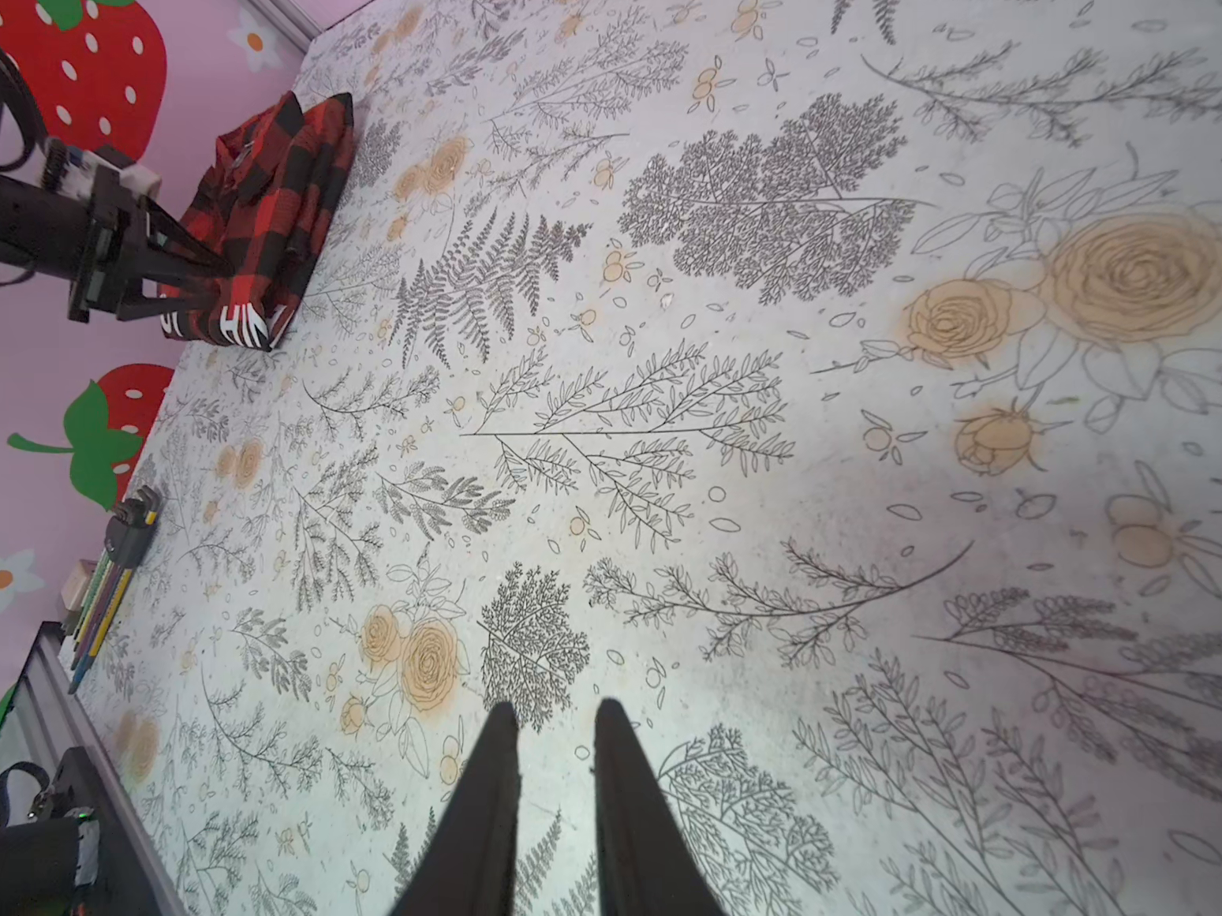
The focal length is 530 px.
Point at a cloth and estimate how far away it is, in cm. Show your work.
Location: (272, 184)
Endpoints: (213, 342), (298, 101)
Span in pixels = sqrt((298 - 213)**2 + (342 - 101)**2) = 256 px
Real span ~ 21.1 cm
Depth = focal length * real span / span in pixels = 530 * 21.1 / 256 = 43.7 cm
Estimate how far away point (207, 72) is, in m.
0.63
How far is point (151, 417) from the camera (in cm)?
62.5
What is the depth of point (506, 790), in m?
0.07
